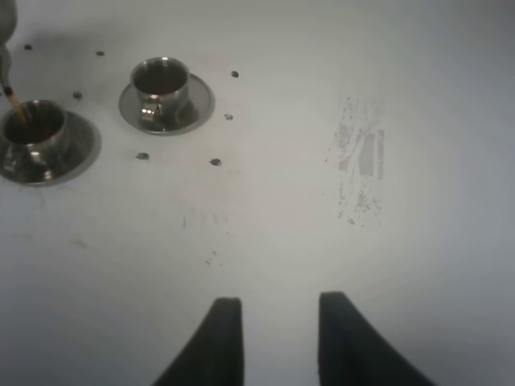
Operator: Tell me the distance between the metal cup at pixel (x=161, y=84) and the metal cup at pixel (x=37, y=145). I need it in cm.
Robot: 13.0
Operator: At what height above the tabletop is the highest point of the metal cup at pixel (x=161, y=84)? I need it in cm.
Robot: 4.1
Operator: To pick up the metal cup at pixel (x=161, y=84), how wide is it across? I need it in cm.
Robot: 4.7
